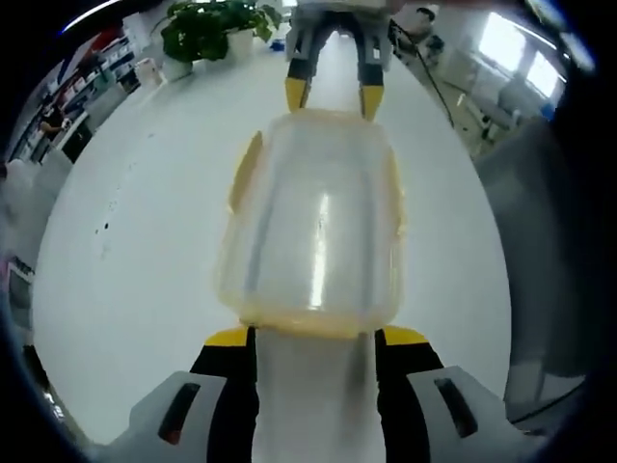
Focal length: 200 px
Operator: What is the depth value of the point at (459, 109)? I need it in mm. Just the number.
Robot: 1787
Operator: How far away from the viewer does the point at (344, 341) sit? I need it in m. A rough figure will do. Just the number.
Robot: 0.16
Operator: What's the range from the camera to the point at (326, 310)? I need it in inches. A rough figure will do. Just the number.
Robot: 6
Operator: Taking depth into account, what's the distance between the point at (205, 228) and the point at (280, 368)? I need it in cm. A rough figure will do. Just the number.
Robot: 16
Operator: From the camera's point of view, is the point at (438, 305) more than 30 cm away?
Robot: no
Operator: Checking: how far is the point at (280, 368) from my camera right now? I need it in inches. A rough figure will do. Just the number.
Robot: 6
